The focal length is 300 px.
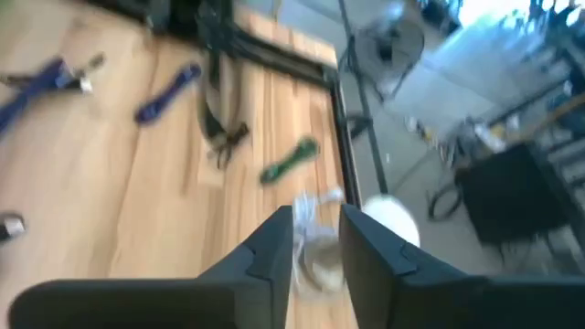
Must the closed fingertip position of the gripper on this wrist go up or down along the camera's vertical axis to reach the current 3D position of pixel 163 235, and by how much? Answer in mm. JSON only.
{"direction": "down", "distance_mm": 76}

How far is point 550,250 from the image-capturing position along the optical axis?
7.491 ft

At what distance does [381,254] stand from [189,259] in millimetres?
386

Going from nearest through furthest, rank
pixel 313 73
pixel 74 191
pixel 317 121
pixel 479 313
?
1. pixel 479 313
2. pixel 74 191
3. pixel 317 121
4. pixel 313 73

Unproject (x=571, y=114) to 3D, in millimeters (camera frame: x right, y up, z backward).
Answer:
(2364, 434, -2464)

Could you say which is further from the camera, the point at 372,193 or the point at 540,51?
the point at 540,51

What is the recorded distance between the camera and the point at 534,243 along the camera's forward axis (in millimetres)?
2402

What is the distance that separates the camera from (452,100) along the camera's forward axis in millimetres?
3199

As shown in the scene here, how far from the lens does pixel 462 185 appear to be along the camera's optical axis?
2411mm

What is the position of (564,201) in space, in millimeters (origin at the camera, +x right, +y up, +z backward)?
(1768, -226, -1890)

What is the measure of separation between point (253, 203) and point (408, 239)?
0.243 m

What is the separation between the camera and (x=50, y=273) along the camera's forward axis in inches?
12.94

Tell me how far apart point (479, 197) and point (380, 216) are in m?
2.349

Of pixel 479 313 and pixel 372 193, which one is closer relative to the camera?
pixel 479 313

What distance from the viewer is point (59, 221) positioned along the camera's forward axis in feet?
1.164

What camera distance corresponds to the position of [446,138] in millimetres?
2743

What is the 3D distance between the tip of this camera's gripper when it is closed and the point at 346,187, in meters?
0.505

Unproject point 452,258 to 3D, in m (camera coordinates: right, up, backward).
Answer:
(1.089, -0.617, -1.979)

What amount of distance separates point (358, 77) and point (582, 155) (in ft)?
6.083

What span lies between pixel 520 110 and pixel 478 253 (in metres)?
1.690

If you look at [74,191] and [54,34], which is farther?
[54,34]

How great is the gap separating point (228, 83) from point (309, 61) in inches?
9.34

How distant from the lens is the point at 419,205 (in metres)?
2.088

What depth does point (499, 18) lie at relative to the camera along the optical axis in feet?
13.970

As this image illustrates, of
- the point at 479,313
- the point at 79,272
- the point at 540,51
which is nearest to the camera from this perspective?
the point at 479,313

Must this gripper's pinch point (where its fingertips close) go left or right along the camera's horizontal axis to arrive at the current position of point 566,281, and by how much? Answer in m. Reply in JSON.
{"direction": "right", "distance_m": 0.024}

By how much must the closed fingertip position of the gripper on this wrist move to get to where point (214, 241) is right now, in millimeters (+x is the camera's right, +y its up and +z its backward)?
(-121, -92, -323)
